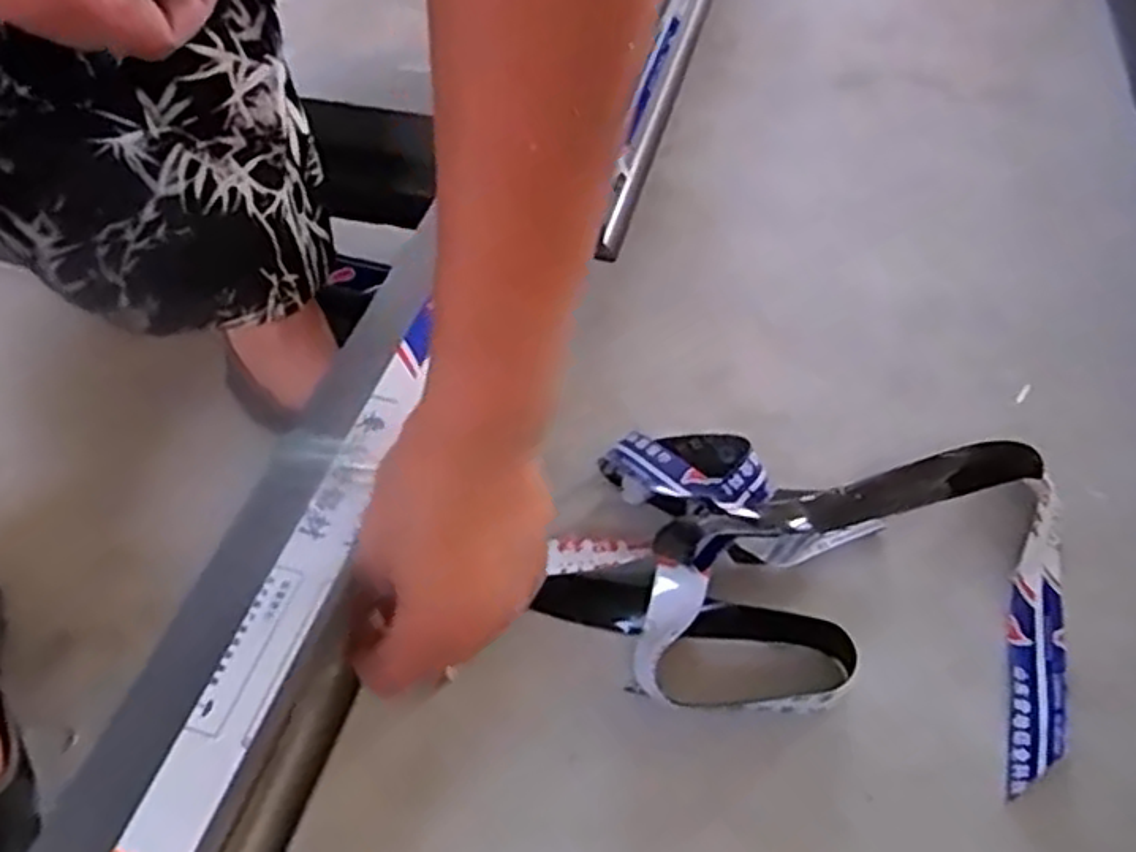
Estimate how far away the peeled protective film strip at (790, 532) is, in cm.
58.1
